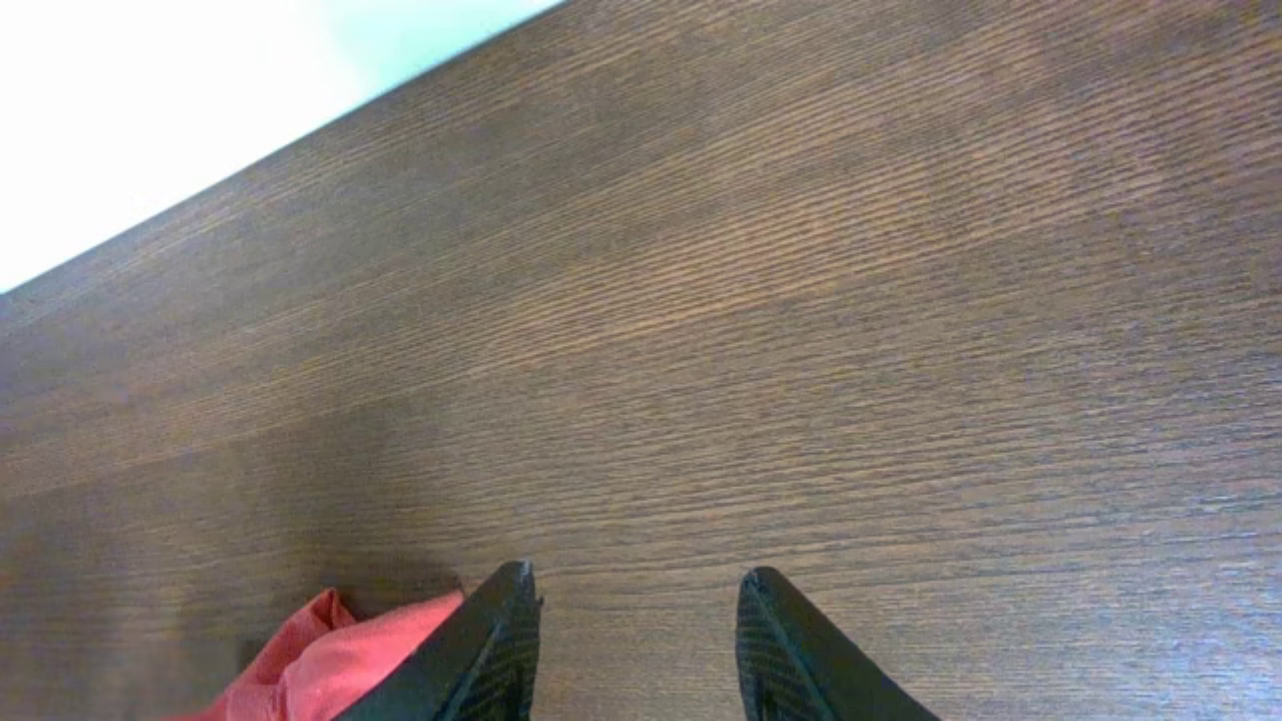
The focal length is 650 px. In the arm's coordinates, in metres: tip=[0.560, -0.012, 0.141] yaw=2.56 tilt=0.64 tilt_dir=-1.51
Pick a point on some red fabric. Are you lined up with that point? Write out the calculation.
Red fabric: at (327, 657)
Spot straight below the gripper: (807, 483)
Offset right in the image ≈ -0.202 m
Offset up in the image ≈ -0.085 m
Image right, in the arm's axes = (cos(yaw), sin(yaw)) = (cos(2.56), sin(2.56)) = (-0.836, 0.549)
Image up, in the arm's axes = (-sin(yaw), cos(yaw)) = (-0.549, -0.836)
Move = offset right × image right + offset up × image up = -0.202 × (-0.836, 0.549) + (-0.085) × (-0.549, -0.836) = (0.216, -0.040) m
Goal = tip + move = (0.560, -0.012) + (0.216, -0.040) = (0.776, -0.052) m
Length of the move = √(0.216² + (-0.040)²) = 0.220 m
Lined up (within 0.02 m)? 0.220 ≥ 0.02, so no
